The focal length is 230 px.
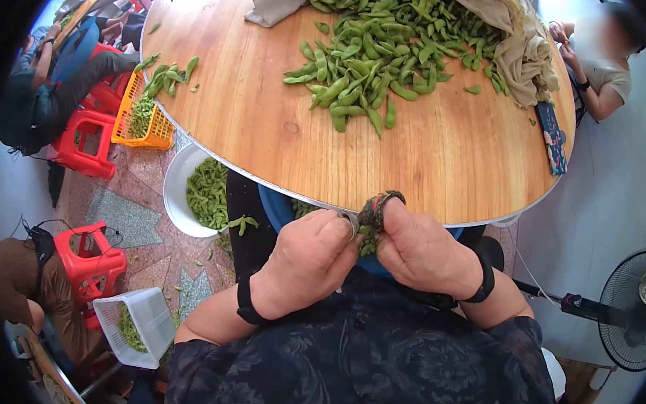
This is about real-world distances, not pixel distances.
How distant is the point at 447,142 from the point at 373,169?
0.115m

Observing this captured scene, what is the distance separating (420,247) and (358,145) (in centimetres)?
14.0

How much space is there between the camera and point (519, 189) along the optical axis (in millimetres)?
273

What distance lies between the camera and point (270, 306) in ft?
0.702

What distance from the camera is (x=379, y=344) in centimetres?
19.6

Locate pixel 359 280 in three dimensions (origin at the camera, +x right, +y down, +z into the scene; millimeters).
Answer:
(54, 117, 327)

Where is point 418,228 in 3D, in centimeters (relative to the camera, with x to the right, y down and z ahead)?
(8.2, 2.2, 18.7)

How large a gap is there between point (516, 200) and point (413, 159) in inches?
7.87

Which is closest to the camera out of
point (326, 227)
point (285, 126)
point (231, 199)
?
point (326, 227)

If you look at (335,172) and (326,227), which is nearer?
(326,227)

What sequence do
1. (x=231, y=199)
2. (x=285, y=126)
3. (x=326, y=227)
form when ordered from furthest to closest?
(x=231, y=199)
(x=285, y=126)
(x=326, y=227)

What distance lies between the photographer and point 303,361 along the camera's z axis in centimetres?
17.9

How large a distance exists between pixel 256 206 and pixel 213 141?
0.186 metres

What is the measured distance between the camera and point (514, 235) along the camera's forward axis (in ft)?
3.421

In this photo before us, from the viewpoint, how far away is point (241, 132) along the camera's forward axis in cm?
25.9

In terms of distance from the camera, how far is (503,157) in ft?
0.899

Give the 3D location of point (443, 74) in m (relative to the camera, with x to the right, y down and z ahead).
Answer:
(0.172, -0.189, 0.266)

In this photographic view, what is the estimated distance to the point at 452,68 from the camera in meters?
0.276

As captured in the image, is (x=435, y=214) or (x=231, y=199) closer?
(x=435, y=214)

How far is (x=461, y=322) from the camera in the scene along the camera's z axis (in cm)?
24.9

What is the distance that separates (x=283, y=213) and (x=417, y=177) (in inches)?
8.84

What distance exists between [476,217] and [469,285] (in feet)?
0.389

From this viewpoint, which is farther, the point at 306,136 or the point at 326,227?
the point at 306,136
